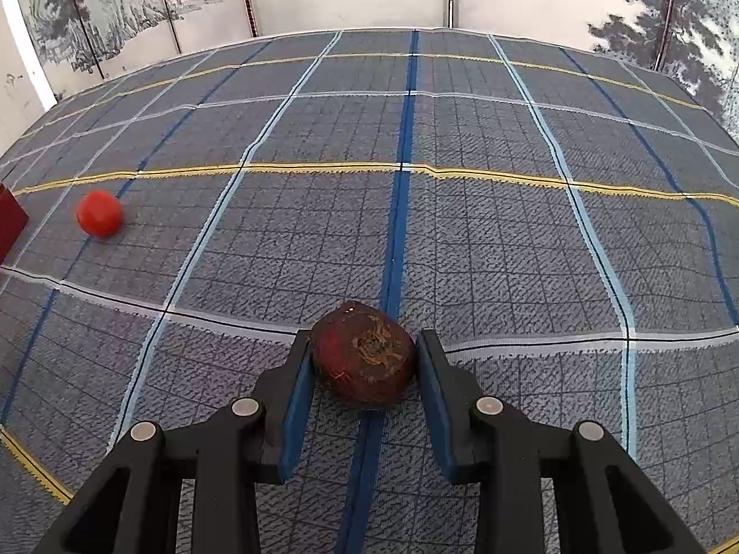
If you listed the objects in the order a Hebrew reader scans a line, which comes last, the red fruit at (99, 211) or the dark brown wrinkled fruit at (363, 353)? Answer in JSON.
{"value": "the red fruit"}
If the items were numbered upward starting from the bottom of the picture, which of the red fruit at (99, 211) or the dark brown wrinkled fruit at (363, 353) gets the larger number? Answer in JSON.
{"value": "the red fruit"}
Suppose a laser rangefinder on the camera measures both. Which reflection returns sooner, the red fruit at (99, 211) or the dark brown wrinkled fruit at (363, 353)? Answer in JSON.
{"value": "the dark brown wrinkled fruit"}
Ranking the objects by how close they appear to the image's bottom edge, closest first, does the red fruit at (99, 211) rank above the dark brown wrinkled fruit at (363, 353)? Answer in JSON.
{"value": "no"}
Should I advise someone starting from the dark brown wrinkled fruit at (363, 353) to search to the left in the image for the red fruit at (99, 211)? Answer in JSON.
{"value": "yes"}
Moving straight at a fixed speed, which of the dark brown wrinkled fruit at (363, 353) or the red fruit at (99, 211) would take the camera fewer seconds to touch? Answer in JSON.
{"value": "the dark brown wrinkled fruit"}
